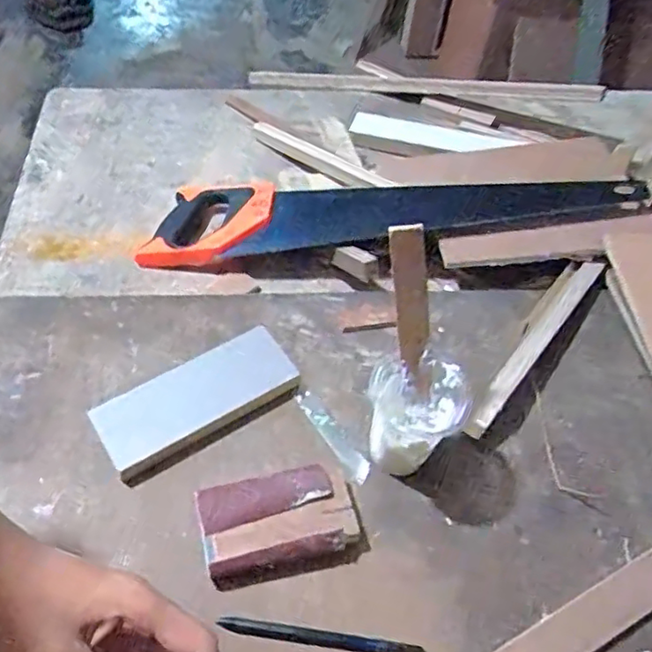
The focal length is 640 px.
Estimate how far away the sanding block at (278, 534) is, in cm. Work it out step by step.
Edge pixels: (201, 541), (353, 499)
Actual size ≈ 11.7 cm
Apparent size = √((353 - 201)² + (541 - 499)²) = 158 px
Depth = focal length × actual size / apparent size = 640 × 11.7 / 158 = 47.4 cm
